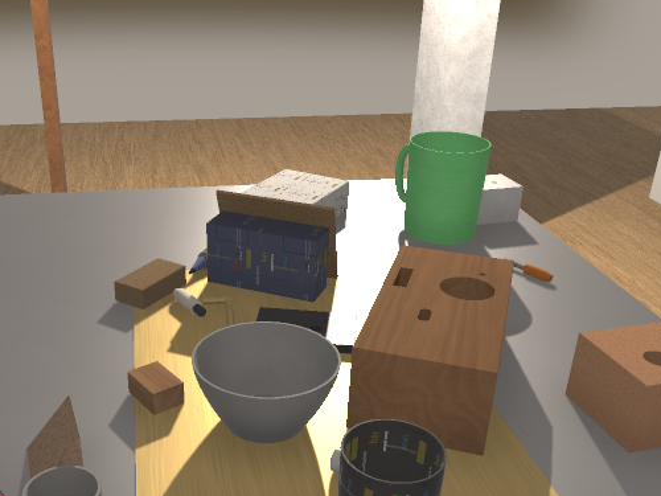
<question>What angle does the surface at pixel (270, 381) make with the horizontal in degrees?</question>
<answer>Approximately 60 degrees.</answer>
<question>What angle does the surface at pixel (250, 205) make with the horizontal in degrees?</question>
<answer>Approximately 72 degrees.</answer>
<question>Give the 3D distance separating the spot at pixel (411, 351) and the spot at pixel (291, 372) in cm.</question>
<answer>Approximately 11.4 cm.</answer>
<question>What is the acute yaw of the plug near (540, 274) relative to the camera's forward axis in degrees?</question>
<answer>Approximately 44 degrees.</answer>
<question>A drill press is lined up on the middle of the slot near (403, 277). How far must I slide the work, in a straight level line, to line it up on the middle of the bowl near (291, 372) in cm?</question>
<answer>Approximately 17.1 cm.</answer>
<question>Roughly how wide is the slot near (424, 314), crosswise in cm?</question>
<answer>Approximately 1.0 cm.</answer>
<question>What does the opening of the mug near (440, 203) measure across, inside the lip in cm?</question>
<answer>Approximately 9.4 cm.</answer>
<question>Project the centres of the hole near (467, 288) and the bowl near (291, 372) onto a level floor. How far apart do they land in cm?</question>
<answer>Approximately 20.1 cm.</answer>
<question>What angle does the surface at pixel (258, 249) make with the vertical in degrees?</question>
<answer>Approximately 0 degrees.</answer>
